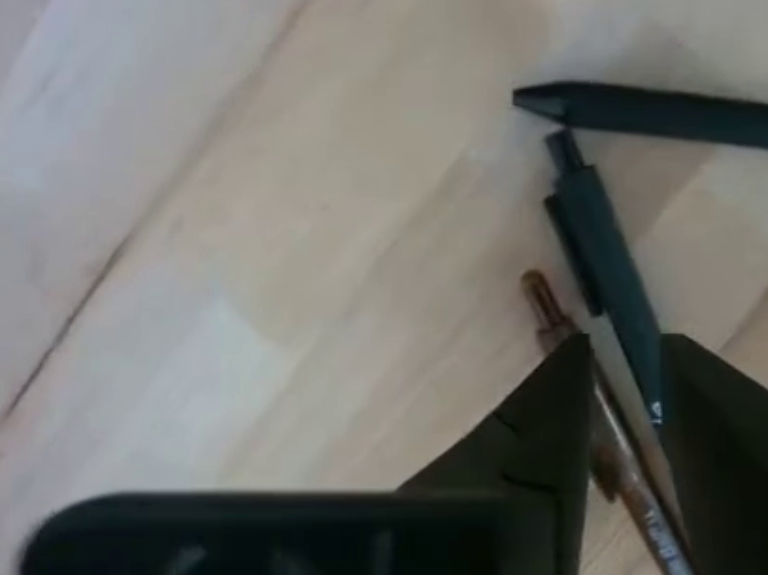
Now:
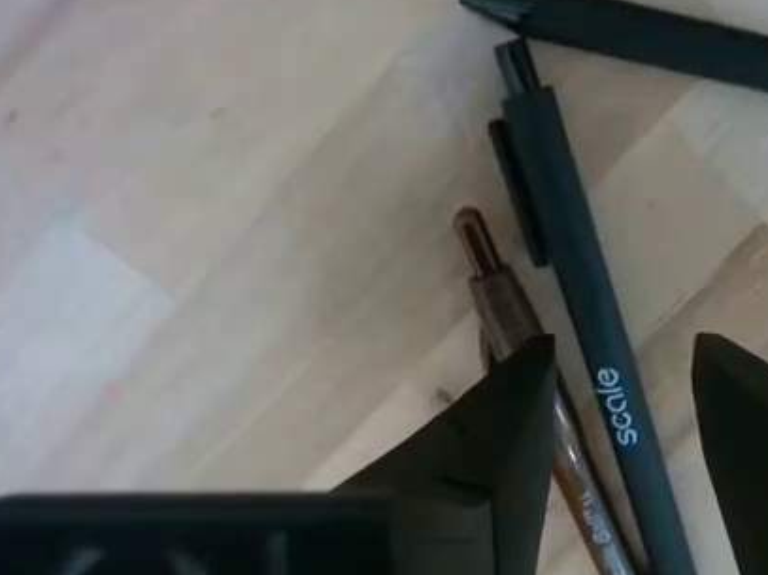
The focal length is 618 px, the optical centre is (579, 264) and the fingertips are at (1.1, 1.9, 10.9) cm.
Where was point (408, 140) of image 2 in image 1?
[479, 218]
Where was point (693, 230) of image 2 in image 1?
[728, 275]
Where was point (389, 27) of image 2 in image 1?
[458, 128]
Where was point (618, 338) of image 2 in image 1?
[660, 372]
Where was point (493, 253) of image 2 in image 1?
[555, 308]
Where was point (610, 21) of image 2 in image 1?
[636, 108]
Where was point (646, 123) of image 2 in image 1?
[678, 186]
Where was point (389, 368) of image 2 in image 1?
[475, 408]
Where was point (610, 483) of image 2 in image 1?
[671, 504]
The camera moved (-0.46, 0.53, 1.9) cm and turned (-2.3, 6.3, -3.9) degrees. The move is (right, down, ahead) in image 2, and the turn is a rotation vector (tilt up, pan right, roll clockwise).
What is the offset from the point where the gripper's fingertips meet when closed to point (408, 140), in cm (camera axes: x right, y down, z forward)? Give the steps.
Same point in image 1: (479, 218)
Lens distortion: small
Without the rotation = (479, 218) rotated by (2.3, -6.3, 3.9) degrees = (412, 182)
Disparity in y = 182 - 140 = 42 px
Pixels from centre = 182 - 264 = -82 px
Depth = (focal length * move down - pixels from centre * move ahead) / disparity = (618 * 0.53 - (-82) * 1.9) / 42 = (327.54 - (-155.8)) / 42 = 483.34 / 42 = 11.5 cm
Right of the camera = (x - centre x) * depth / focal length = (408 - 579) * 11.5 / 618 = -3.2 cm
Down from the camera = (y - centre y) * depth / focal length = (140 - 264) * 11.5 / 618 = -2.3 cm
Offset = (right, down, depth) - fingertips = (-3.2, -2.3, 11.5) - (1.1, 1.9, 10.9) = (-4.3, -4.2, 0.6) cm
If I closed now, would that point be between the fingertips? no
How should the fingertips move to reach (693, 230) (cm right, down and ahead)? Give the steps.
Same point in image 1: (728, 275)
Lens distortion: small
Without the rotation = (728, 275) rotated by (2.3, -6.3, 3.9) degrees = (657, 258)
Disparity in x = 657 - 693 = -36 px
Pixels from centre = 657 - 579 = 78 px
Depth = (focal length * move right - pixels from centre * move ahead) / disparity = (618 * (-0.46) - 78 * 1.9) / (-36) = (-284.28 - 148.2) / (-36) = -432.48 / (-36) = 12.0 cm
Right of the camera = (x - centre x) * depth / focal length = (693 - 579) * 12.0 / 618 = 2.2 cm
Down from the camera = (y - centre y) * depth / focal length = (230 - 264) * 12.0 / 618 = -0.7 cm
Offset = (right, down, depth) - fingertips = (2.2, -0.7, 12.0) - (1.1, 1.9, 10.9) = (1.1, -2.6, 1.1) cm
If I closed now, would that point be between the fingertips? no
